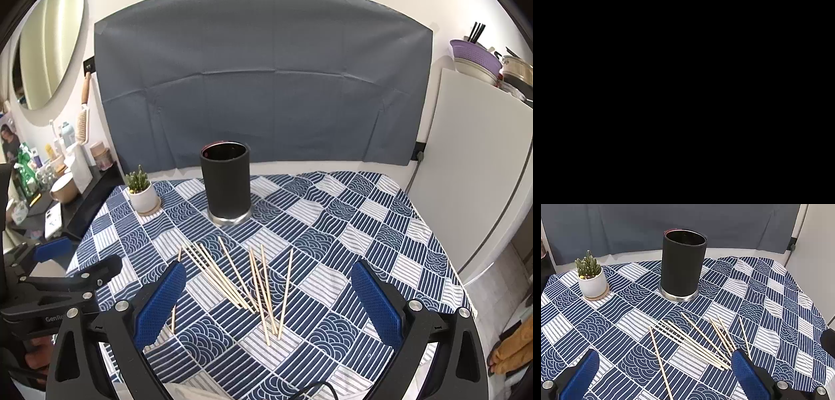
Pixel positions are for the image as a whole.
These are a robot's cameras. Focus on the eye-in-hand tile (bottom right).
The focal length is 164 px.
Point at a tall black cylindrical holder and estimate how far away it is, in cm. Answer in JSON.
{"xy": [682, 264], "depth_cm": 36.3}
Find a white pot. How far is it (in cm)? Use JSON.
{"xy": [591, 280], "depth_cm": 37.3}
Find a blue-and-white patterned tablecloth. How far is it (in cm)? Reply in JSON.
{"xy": [600, 322], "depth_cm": 37.2}
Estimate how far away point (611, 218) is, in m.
0.48
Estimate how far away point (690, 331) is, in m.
0.37
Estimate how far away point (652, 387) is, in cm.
27.8
